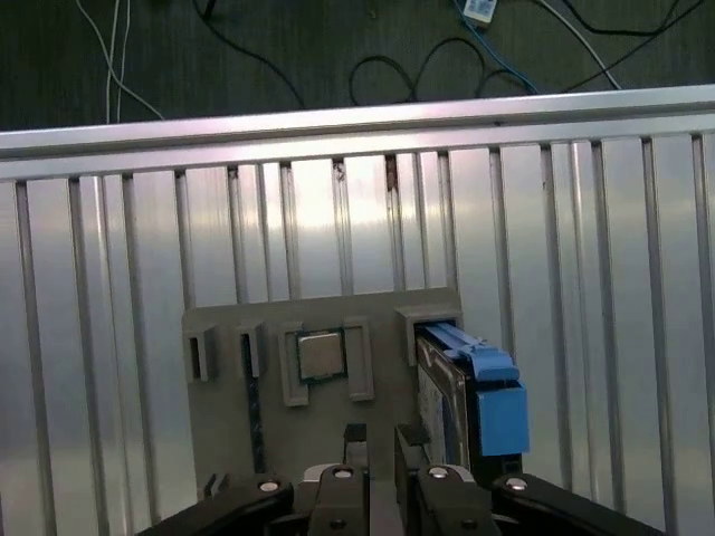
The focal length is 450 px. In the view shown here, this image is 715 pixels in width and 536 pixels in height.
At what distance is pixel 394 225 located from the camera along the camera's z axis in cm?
34.4

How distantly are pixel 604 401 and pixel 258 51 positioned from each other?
1.179 metres

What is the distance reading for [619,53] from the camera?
3.985 feet

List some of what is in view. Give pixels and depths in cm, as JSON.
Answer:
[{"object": "square silver processor chip", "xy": [318, 355], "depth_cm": 31.9}]

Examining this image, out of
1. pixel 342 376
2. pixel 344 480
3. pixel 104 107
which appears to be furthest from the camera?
pixel 104 107

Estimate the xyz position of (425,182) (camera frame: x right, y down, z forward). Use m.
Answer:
(0.053, -0.069, 0.337)

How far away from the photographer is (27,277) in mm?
335

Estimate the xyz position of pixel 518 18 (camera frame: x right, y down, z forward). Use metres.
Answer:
(0.447, -0.694, 1.195)

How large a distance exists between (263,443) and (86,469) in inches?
5.46

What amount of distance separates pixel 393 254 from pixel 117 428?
24.9 cm

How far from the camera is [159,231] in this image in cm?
33.5

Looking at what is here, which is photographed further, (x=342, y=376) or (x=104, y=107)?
(x=104, y=107)

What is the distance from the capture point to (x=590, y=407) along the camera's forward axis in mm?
343

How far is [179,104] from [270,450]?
43.86 inches

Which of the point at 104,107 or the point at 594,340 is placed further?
the point at 104,107

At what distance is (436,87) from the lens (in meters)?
1.196

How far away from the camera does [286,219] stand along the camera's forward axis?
34.1 centimetres

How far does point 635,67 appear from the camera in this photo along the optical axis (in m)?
1.217
